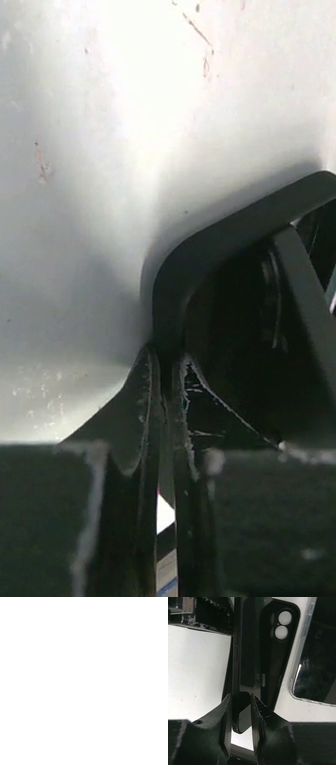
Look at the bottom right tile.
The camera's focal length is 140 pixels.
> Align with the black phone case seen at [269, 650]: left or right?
Compared with the jaws, the black phone case seen at [269, 650] is off to the right.
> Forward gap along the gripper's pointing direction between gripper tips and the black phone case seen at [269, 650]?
For the fingertips to be even with the black phone case seen at [269, 650], the arm must advance 6.3 centimetres.
